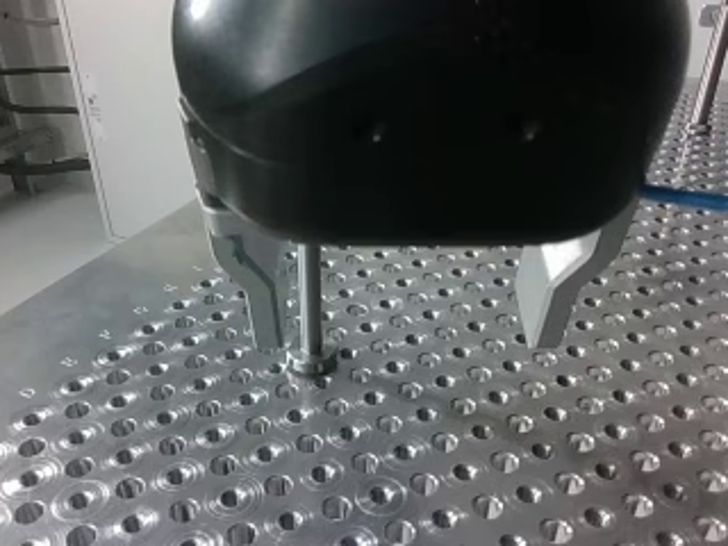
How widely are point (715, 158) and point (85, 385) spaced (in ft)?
1.327

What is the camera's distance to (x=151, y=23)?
1398 millimetres

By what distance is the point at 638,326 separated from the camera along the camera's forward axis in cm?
28.7

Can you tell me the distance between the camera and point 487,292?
0.310 meters

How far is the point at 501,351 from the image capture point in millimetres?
275

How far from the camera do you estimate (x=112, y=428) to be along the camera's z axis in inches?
9.14

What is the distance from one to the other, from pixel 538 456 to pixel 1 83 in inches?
78.89

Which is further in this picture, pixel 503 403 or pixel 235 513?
pixel 503 403

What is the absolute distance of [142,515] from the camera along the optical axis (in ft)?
0.657

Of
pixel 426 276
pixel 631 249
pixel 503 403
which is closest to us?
pixel 503 403

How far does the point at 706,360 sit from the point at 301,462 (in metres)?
0.162

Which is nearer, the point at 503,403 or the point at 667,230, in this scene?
the point at 503,403

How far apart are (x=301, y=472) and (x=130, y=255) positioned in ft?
0.551

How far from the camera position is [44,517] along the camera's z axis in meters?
0.199

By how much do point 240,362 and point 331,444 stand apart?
2.23 inches

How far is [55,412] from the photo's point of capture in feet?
0.779

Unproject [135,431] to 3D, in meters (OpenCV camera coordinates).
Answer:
(-0.077, 0.053, 0.230)

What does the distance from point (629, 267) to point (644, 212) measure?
6.6 cm

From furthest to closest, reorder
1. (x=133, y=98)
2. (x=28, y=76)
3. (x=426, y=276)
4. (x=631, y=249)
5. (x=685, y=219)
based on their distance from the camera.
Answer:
(x=28, y=76) > (x=133, y=98) > (x=685, y=219) > (x=631, y=249) > (x=426, y=276)

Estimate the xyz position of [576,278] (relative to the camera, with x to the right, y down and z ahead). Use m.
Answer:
(0.047, 0.001, 0.153)

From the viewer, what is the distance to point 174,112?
1.480 meters

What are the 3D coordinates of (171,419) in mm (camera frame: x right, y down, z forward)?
(-67, 51, 238)
